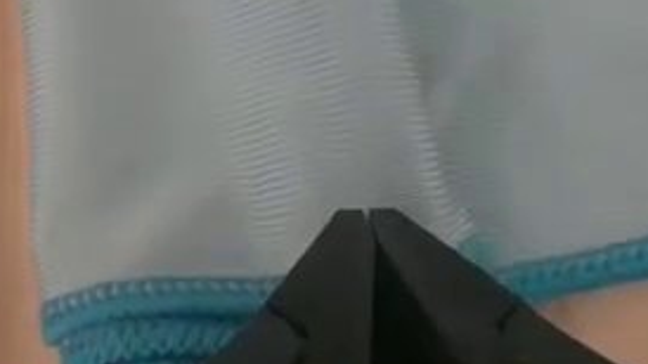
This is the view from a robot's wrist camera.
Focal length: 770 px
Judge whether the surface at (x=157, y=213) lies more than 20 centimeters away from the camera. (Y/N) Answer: N
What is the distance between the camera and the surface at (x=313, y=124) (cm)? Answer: 12.8 centimeters
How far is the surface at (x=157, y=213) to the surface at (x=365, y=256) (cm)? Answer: 5.4 centimeters
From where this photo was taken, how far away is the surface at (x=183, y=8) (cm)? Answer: 13.4 centimeters
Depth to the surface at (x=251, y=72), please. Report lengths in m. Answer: 0.130 meters
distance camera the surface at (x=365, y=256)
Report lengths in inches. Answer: 3.5 inches
